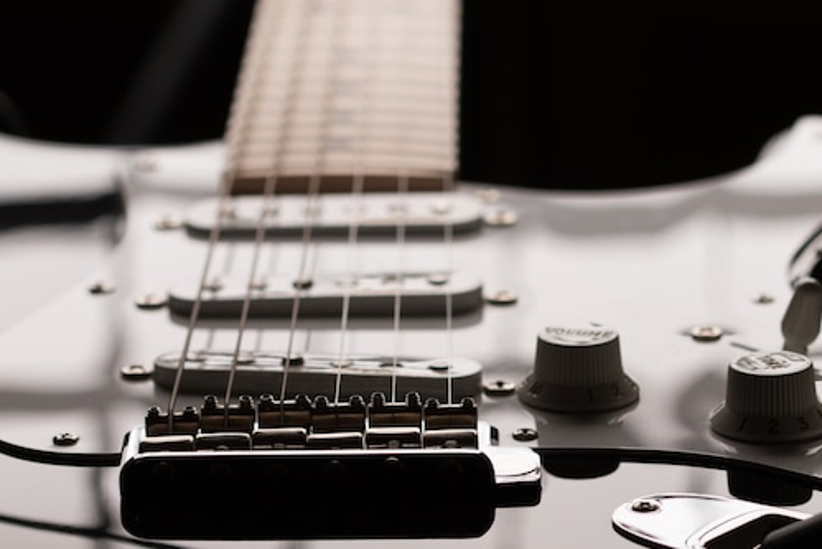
<question>how much further is pixel <178, 261> than the guitar bridge @ <322, 470> from the cam
Use a full sentence.</question>
<answer>Pixel <178, 261> sits deeper in the scene than the guitar bridge @ <322, 470>, by 14.9 centimeters.</answer>
<question>Which of the single coil pickup @ <318, 375> or pixel <14, 261> is the shorter distance from the camera? Use a full sentence.</question>
<answer>Between the single coil pickup @ <318, 375> and pixel <14, 261>, the lens is nearest to the single coil pickup @ <318, 375>.</answer>
<question>Pixel <351, 187> is how far from the guitar bridge @ <322, 470>? Use a full sentence.</question>
<answer>distance from the guitar bridge @ <322, 470> to pixel <351, 187> is roughly 21.4 centimeters</answer>
<question>Depth check: is pixel <210, 391> in front of pixel <351, 187> from the camera's point of view? Return a boolean.</question>
<answer>true</answer>
<question>Find the distance between pixel <178, 261> and the single coil pickup @ <318, 375>. Use a full sentence.</question>
<answer>The segment joining pixel <178, 261> and the single coil pickup @ <318, 375> has a length of 11.2 centimeters.</answer>
<question>Tell me the distance between pixel <210, 391> and pixel <14, 261>. Use a full sentence.</question>
<answer>From pixel <210, 391> to pixel <14, 261> it is 12.9 centimeters.</answer>
